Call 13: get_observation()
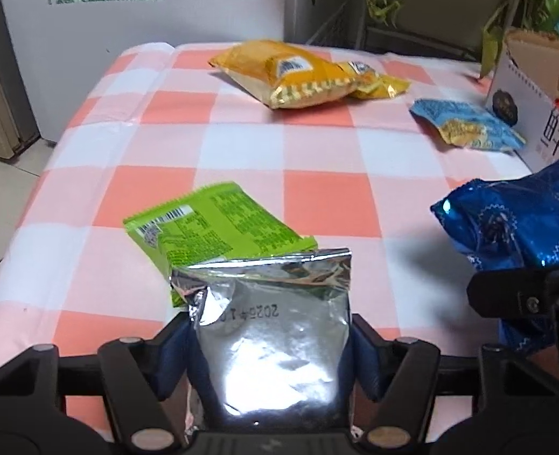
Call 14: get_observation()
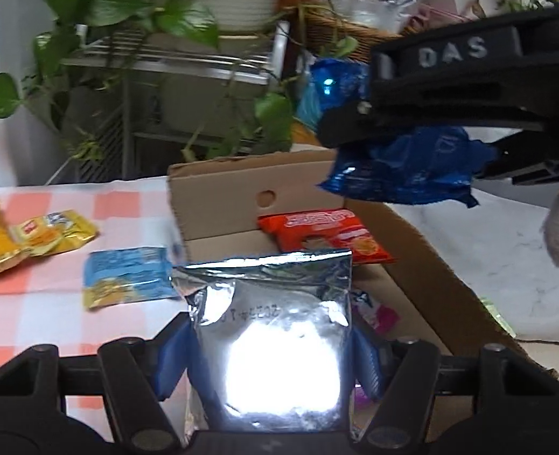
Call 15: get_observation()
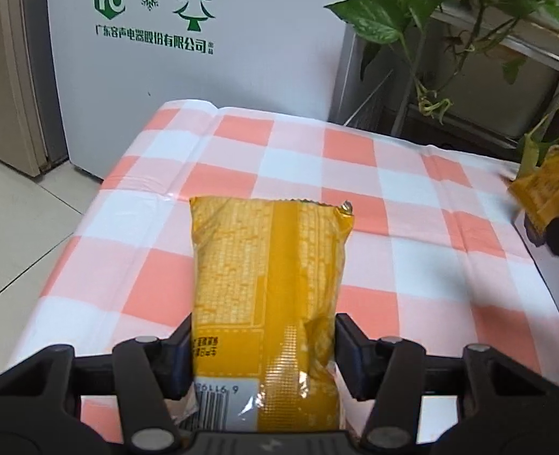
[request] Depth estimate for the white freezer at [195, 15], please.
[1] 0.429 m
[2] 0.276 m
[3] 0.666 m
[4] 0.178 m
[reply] [1]
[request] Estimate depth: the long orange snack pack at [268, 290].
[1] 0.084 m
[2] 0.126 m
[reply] [2]
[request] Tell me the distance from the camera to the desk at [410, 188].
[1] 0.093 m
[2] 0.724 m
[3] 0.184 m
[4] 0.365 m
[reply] [4]
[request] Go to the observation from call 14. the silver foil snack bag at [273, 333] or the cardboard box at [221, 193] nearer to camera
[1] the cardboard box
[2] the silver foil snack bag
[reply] [2]
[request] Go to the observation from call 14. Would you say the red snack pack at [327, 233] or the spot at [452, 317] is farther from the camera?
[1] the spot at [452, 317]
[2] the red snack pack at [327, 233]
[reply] [2]
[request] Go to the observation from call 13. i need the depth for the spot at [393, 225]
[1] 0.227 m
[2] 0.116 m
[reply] [1]
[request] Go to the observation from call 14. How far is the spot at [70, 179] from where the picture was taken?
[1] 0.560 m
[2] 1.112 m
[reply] [1]
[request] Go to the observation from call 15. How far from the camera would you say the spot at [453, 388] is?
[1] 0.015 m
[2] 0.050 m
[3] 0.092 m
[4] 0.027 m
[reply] [3]
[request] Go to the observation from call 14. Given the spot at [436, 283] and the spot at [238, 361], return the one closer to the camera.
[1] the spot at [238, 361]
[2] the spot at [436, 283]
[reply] [1]
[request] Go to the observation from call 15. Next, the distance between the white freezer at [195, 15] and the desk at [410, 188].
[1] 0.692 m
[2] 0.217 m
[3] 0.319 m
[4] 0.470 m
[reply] [3]
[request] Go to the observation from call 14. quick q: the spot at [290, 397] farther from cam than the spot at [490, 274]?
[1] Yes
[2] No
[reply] [2]
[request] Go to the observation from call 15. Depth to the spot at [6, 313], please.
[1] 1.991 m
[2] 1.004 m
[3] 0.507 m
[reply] [3]
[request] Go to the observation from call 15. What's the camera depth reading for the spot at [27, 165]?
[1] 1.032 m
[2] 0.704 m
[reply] [2]
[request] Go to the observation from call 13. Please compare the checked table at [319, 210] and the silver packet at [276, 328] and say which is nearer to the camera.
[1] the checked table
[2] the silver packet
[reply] [2]
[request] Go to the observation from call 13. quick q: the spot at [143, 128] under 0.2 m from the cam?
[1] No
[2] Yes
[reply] [1]
